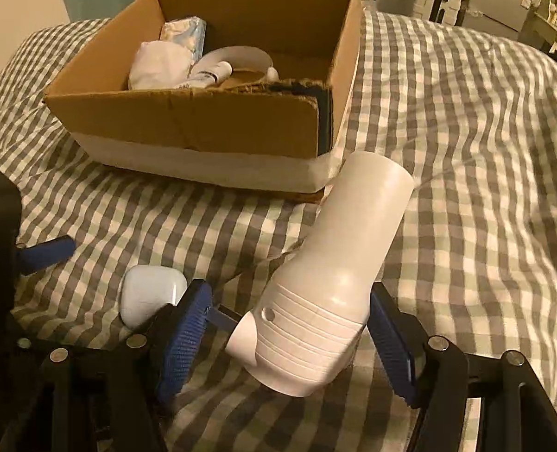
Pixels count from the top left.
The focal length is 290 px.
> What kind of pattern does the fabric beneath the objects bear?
Dark and light checks
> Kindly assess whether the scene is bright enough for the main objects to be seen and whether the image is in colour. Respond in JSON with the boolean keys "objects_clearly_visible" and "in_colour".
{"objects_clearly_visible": true, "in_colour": true}
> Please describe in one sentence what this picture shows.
A dark gripper is positioned around a white, roughly cylindrical object with a ridged end, which lies on a patterned cloth near a small white rounded item and an open cardboard box containing several objects.
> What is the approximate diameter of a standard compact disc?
A standard compact disc is approximately 12 centimetres in diameter.
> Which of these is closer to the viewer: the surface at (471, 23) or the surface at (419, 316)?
the surface at (419, 316)
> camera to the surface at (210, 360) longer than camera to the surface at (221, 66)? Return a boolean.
false
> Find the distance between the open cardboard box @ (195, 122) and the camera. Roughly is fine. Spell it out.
one hundred thirty-three millimetres
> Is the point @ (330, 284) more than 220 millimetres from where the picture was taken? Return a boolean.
false
